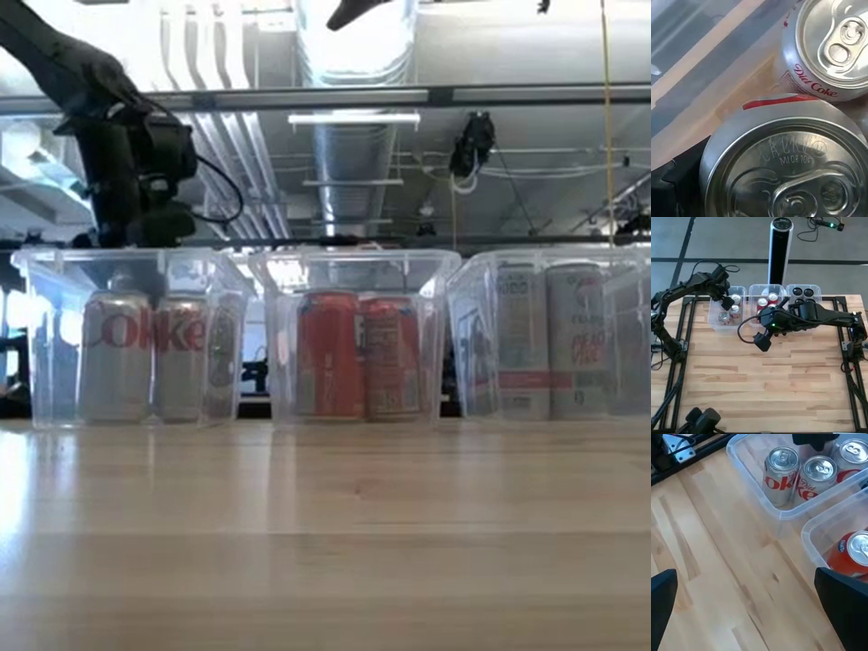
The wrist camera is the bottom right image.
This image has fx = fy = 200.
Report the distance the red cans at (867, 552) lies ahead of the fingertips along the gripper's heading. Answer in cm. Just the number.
17.2

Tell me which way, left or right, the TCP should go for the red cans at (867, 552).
right

